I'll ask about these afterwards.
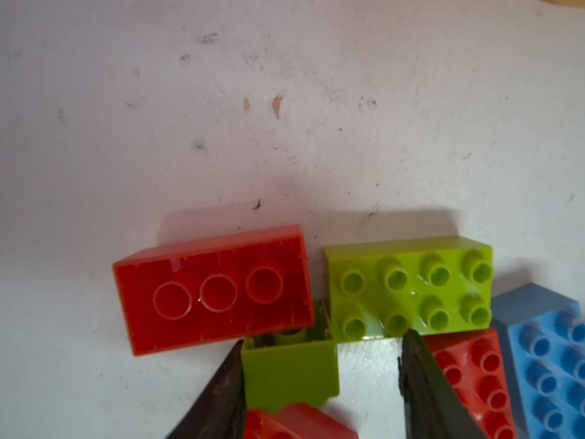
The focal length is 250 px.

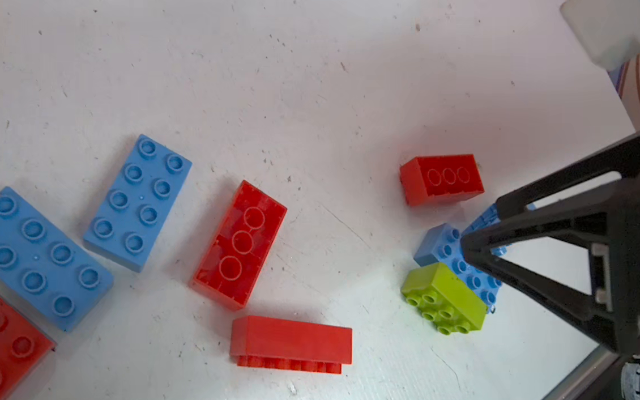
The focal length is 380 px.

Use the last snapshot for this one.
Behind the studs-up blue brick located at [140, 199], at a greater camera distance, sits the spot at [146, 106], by 39 mm.
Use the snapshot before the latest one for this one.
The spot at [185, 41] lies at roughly 97 mm from the camera.
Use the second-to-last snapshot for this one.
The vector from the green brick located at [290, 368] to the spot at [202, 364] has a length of 52 mm.
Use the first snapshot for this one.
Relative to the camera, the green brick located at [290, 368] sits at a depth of 86 mm.
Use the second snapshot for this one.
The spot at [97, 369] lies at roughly 173 mm from the camera.
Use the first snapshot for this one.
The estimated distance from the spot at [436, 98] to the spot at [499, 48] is 33 mm.
